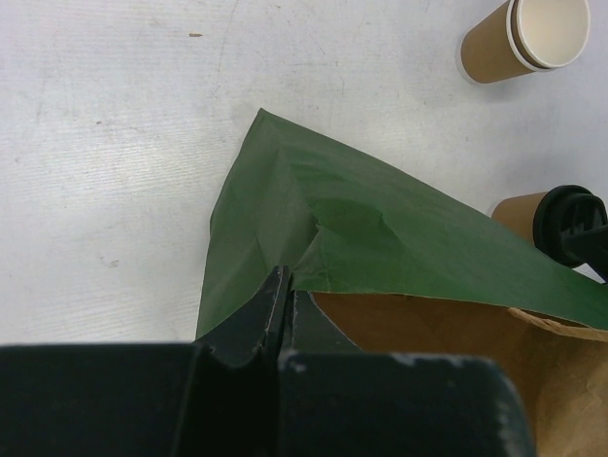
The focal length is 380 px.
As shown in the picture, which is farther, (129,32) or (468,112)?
(468,112)

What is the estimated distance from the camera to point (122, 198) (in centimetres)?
35.6

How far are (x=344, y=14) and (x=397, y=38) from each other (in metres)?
0.07

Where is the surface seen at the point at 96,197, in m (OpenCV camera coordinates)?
(-0.191, -0.028, 0.349)

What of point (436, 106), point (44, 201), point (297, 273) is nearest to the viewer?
point (297, 273)

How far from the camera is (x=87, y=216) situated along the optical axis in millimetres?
348

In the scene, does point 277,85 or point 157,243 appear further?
point 277,85

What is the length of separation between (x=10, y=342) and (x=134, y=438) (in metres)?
0.41

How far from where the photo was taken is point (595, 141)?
527 millimetres

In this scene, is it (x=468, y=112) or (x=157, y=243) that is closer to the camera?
(x=157, y=243)

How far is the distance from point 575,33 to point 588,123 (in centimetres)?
20.0

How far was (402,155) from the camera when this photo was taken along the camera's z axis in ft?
1.44

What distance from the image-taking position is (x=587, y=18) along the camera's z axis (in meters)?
0.37

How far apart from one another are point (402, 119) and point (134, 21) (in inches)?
11.42

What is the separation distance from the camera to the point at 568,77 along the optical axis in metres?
0.51

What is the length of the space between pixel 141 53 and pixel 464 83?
1.183ft

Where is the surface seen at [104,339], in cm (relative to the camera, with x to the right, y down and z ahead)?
(-19.0, 10.6, 35.8)

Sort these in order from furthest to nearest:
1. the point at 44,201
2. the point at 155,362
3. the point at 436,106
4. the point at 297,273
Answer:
the point at 436,106
the point at 44,201
the point at 297,273
the point at 155,362

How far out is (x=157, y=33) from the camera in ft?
1.17

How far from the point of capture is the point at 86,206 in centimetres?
34.8

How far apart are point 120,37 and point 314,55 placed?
0.613 ft

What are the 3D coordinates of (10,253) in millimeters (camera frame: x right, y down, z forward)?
(-259, 22, 332)

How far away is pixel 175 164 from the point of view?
36.8 cm
